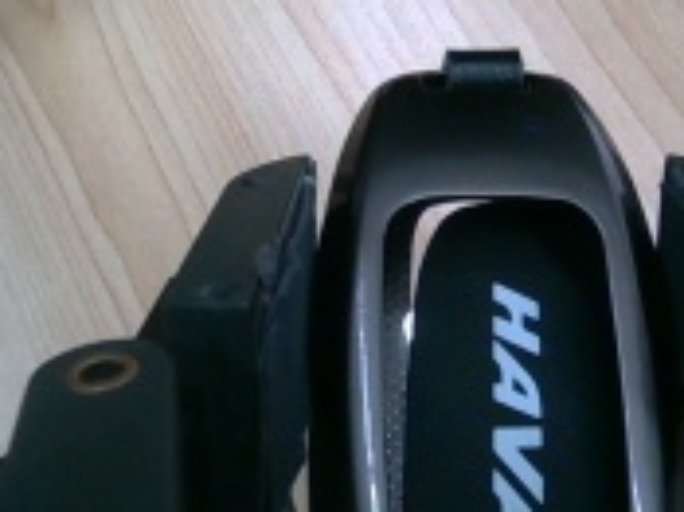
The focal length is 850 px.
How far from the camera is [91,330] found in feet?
0.690

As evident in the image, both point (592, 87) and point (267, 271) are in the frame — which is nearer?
point (267, 271)

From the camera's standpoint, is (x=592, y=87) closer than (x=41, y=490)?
No

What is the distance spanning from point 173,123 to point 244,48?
2.7 centimetres

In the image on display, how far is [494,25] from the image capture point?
21.8 centimetres

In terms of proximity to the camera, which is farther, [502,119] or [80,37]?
[80,37]

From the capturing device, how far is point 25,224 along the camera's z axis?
8.52 inches

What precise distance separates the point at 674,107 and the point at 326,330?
0.510 ft

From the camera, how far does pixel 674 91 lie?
0.694ft

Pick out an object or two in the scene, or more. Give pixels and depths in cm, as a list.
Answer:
- glossy black car key fob [490, 369]: 8.7 cm

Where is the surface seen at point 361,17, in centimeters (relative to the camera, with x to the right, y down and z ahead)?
(0.5, -6.3, 22.1)

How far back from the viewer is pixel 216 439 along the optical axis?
75 mm

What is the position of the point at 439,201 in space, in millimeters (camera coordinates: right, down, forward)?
(11, -6, 93)

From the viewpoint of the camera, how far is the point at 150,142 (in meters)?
0.218

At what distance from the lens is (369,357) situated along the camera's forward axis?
8.6 cm

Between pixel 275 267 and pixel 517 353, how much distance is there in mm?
27

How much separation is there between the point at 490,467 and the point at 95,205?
0.512 ft

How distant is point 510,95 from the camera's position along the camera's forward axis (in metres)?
0.109
